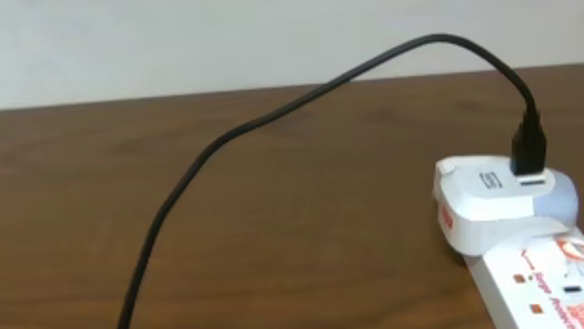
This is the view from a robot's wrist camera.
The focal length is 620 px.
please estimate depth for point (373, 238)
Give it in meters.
0.397m
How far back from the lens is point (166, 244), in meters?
0.407m
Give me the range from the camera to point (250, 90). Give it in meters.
0.619m
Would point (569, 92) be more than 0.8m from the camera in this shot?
No
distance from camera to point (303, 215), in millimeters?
424mm
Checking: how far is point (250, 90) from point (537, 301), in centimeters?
37.9cm
